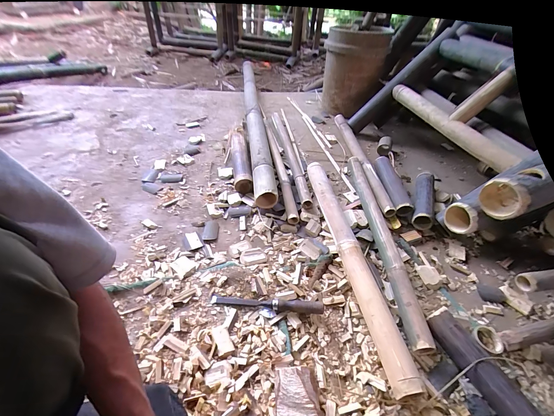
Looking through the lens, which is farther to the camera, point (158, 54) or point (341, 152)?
point (158, 54)

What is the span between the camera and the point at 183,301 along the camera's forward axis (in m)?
0.562

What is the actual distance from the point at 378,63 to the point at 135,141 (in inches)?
43.01

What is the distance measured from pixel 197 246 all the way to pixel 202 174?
12.61 inches

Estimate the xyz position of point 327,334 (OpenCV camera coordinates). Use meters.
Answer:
(0.105, 0.263, 0.536)

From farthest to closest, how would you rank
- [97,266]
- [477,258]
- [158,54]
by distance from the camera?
[158,54] > [477,258] > [97,266]

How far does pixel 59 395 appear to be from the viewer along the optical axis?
0.765ft

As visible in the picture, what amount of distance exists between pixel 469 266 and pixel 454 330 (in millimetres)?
252

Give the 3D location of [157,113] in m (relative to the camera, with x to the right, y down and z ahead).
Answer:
(-0.553, -0.437, 1.191)

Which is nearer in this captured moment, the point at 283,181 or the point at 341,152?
the point at 283,181

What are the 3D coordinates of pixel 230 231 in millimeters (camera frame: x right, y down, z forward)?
(-131, 66, 724)

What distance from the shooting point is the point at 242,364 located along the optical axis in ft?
1.585

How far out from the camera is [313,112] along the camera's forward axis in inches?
53.25

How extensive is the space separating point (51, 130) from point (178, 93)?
1.949 ft

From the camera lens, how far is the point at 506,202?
1.454 ft

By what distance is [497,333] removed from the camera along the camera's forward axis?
53.4cm

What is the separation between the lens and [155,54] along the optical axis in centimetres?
224.0

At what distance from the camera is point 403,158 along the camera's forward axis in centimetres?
103.8

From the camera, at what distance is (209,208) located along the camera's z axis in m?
0.780

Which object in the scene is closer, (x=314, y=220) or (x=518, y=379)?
(x=518, y=379)

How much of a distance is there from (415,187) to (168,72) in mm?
2132

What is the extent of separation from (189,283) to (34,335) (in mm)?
444

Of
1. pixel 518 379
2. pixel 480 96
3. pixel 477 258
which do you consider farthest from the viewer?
pixel 480 96
